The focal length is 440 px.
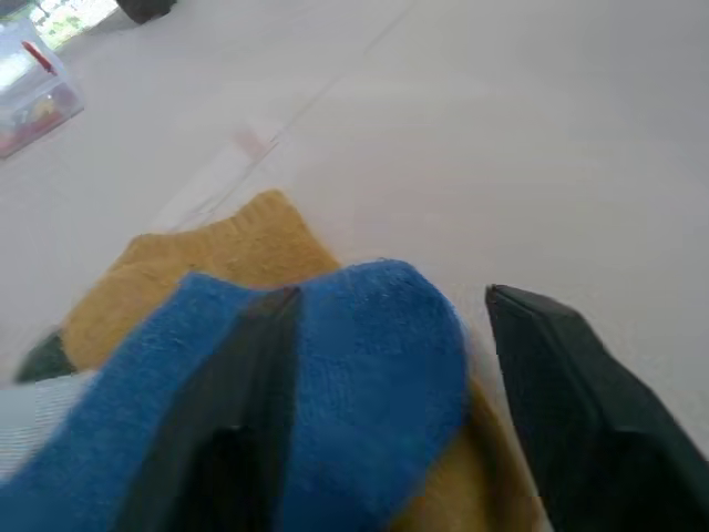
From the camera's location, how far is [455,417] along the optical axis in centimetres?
9.6

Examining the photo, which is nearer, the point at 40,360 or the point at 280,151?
the point at 40,360

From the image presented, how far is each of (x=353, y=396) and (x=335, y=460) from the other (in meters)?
0.014

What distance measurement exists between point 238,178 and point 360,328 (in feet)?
0.352

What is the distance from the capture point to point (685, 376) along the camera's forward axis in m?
0.088

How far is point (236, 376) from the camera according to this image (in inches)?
2.65

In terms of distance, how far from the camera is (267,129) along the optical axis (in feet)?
0.672

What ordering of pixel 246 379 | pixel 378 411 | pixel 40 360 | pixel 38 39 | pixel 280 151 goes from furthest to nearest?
pixel 38 39, pixel 280 151, pixel 40 360, pixel 378 411, pixel 246 379

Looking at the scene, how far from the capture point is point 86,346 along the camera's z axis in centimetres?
13.7

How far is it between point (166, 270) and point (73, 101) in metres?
0.226

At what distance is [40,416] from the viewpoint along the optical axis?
0.120m

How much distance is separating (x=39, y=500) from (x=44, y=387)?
0.044 meters

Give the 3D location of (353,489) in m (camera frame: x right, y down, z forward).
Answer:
(0.000, 0.044, 0.086)

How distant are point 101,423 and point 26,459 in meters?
0.023

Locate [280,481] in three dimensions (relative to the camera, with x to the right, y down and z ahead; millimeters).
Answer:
(-13, 39, 80)

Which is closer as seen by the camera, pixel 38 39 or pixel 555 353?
pixel 555 353

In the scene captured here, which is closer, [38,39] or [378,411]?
[378,411]

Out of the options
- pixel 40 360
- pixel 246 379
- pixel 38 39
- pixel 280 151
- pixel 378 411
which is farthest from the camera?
pixel 38 39

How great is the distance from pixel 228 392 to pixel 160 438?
11 mm

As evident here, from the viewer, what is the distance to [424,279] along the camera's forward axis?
117 mm

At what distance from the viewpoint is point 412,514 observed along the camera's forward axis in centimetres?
8.6

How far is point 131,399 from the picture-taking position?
10.7cm

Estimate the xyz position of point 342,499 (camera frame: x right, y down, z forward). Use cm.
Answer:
(-0.2, 4.5, 8.5)
